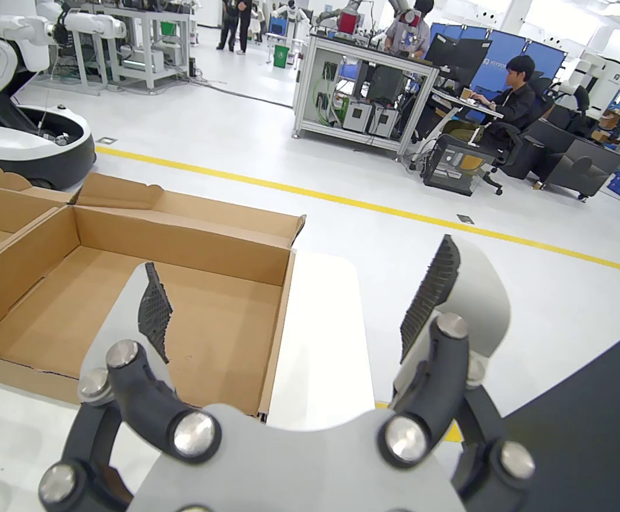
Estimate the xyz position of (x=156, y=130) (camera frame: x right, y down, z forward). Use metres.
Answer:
(-1.383, -1.116, 2.397)

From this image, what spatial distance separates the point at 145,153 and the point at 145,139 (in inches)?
10.75

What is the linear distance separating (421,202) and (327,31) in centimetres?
188.1

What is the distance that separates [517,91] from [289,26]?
4.718 m

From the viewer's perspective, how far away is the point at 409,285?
1584 mm

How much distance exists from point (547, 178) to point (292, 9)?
5181 millimetres

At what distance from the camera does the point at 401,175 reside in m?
2.745

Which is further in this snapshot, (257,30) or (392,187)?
(257,30)

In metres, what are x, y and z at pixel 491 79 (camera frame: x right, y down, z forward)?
(2.095, -2.044, 3.097)

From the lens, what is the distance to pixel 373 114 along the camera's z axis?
2.835 meters

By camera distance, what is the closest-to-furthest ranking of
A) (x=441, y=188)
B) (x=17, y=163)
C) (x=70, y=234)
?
(x=70, y=234), (x=17, y=163), (x=441, y=188)

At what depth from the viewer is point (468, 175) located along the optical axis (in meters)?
2.670

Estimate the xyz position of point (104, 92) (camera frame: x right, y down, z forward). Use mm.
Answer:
(-2264, -1783, 2867)

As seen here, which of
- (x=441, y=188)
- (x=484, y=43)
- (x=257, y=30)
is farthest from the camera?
(x=257, y=30)

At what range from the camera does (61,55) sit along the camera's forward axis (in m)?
3.162

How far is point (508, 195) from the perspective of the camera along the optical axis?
2.998 meters

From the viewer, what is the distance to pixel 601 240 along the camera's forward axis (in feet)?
8.575

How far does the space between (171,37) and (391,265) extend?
452.5cm

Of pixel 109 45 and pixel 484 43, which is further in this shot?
pixel 109 45

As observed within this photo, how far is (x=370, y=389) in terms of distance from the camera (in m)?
0.330

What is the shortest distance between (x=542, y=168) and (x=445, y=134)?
185.1 centimetres

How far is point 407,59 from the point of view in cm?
257.9

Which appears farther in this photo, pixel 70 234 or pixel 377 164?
pixel 377 164
